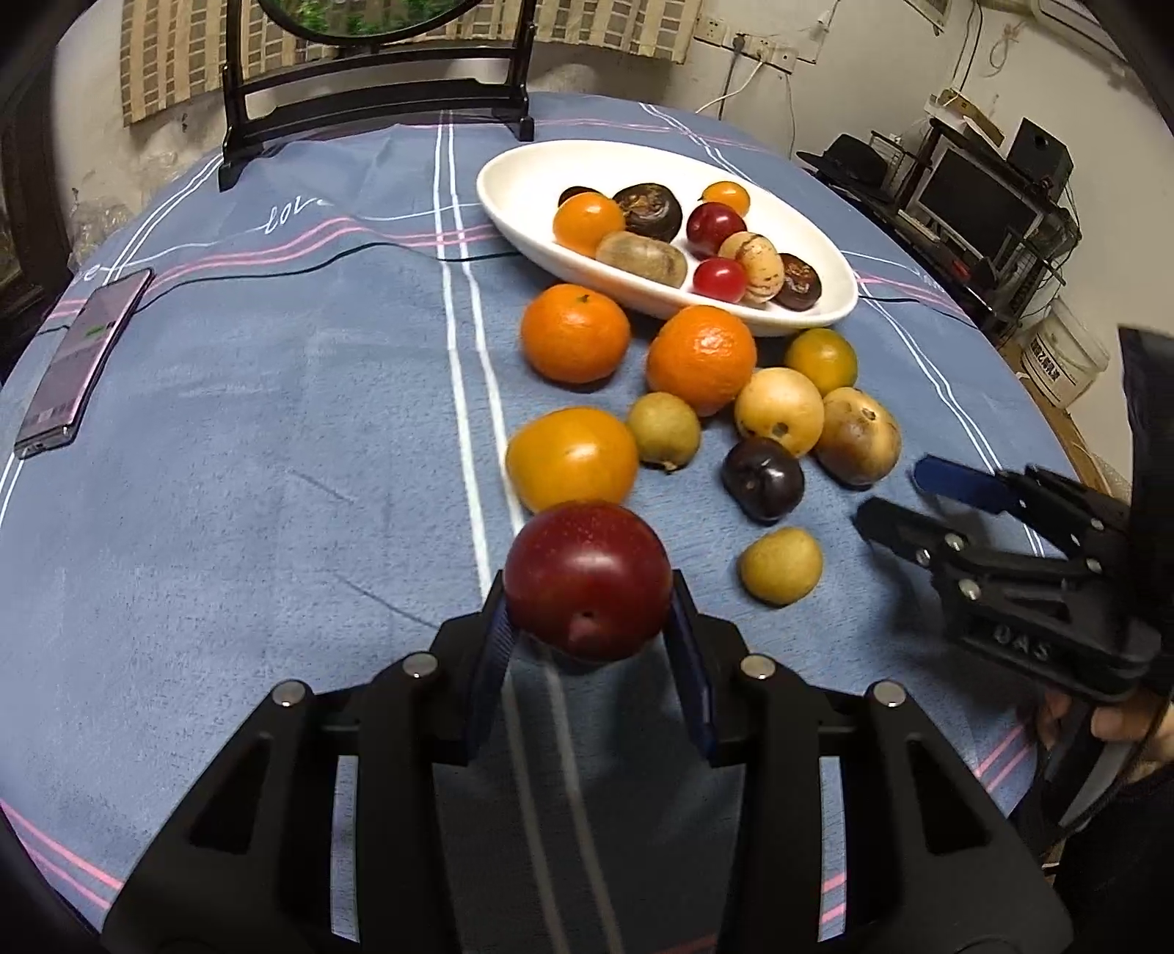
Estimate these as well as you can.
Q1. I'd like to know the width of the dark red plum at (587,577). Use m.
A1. Probably around 0.040 m.

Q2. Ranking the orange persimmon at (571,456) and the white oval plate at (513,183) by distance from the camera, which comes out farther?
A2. The white oval plate is the farther one.

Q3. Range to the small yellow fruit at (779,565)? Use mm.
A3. 130 mm.

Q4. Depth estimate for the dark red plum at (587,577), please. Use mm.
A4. 92 mm or so.

